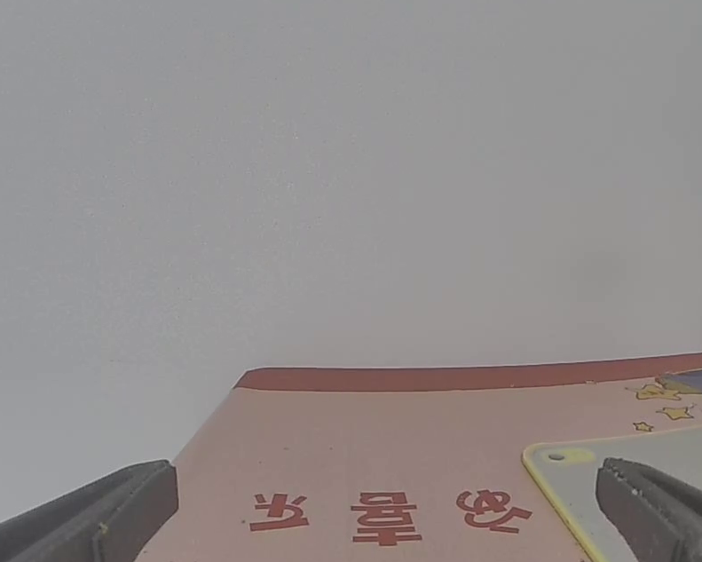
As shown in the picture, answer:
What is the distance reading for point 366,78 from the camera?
616 mm

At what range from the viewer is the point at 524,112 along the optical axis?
2.010 ft

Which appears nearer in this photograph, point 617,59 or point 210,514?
point 210,514

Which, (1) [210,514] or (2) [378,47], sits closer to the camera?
(1) [210,514]

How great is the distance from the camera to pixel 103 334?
2.117 feet

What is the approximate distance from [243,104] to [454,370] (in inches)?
18.80

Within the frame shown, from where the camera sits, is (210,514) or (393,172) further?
(393,172)

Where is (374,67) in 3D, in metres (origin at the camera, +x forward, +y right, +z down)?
(0.614, 0.032, -0.302)

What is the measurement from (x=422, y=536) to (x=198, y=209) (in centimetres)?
51.6

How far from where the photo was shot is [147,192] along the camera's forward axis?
62.9 centimetres

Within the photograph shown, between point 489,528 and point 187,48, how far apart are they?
0.691 metres

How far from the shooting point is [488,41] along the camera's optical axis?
607 mm

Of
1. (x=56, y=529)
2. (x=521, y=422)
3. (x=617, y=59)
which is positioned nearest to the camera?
(x=56, y=529)

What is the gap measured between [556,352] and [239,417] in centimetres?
45.0

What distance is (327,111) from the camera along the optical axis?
2.034 ft

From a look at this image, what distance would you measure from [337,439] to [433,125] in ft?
1.427

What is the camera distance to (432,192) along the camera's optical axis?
0.624 m

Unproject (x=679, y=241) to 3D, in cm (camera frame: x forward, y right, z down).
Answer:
(61.8, 50.9, -5.4)

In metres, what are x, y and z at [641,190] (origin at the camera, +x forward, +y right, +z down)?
(0.614, 0.439, -0.131)

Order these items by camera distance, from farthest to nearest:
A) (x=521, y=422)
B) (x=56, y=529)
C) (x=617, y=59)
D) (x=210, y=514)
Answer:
(x=617, y=59) > (x=521, y=422) > (x=210, y=514) > (x=56, y=529)

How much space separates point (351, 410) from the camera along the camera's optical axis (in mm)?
482

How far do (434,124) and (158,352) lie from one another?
0.513 m

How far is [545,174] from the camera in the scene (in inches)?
24.33
